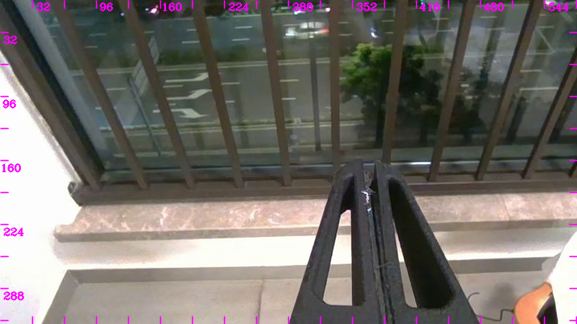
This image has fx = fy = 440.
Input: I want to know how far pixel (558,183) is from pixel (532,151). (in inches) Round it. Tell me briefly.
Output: Around 5 inches, point to point.
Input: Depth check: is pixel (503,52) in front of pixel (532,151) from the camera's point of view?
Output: Yes.
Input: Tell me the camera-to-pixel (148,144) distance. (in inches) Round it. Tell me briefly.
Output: The depth is 44 inches.
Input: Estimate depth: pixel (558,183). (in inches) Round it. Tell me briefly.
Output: Roughly 42 inches from the viewpoint.
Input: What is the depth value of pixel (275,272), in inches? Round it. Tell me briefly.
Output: 50 inches from the camera.
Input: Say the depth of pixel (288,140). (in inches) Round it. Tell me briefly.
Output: Looks like 42 inches.
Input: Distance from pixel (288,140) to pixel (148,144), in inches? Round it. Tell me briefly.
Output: They're about 14 inches apart.
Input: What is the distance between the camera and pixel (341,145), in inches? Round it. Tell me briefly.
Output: Somewhere near 42 inches.
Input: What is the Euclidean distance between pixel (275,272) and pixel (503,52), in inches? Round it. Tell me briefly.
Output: It comes to 32 inches.
